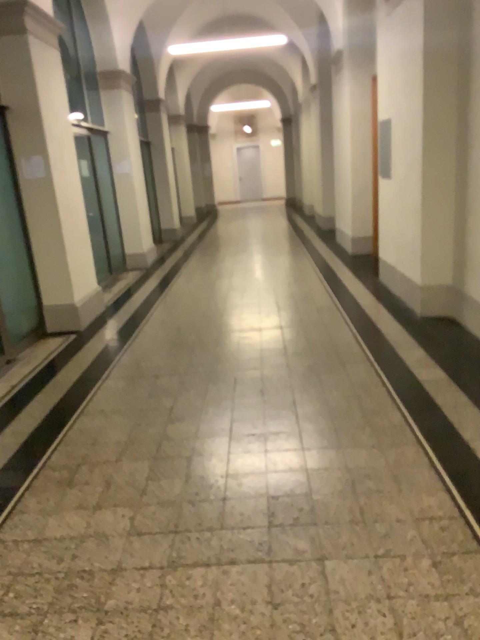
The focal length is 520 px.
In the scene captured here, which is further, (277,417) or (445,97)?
(445,97)

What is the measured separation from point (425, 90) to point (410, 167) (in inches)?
28.9

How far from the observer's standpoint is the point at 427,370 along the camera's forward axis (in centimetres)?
360

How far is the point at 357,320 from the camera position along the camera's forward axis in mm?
4812

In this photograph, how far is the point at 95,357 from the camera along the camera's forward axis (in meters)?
4.46

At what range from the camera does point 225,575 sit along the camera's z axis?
1964 millimetres

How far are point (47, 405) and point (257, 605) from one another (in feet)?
7.53

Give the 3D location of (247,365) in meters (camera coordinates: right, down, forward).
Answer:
(0.07, 0.40, 4.01)

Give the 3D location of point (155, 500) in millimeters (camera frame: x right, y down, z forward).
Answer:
(-394, 878, 2453)

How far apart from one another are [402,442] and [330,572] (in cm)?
101

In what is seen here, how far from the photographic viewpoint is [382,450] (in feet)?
8.85

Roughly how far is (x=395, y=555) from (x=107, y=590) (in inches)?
42.8

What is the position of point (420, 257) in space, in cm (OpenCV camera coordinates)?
(165, -50, 475)

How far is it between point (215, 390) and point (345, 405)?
91 cm

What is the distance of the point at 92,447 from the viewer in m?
2.98

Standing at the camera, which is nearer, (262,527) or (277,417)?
(262,527)

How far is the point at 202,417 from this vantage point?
10.6 ft

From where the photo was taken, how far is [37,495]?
2559mm

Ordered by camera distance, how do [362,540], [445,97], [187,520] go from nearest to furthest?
[362,540] → [187,520] → [445,97]

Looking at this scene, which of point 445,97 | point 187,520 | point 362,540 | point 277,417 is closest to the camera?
point 362,540

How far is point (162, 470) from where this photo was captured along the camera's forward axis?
2699 millimetres

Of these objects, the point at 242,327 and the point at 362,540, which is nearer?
the point at 362,540

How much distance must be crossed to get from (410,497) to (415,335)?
222 centimetres
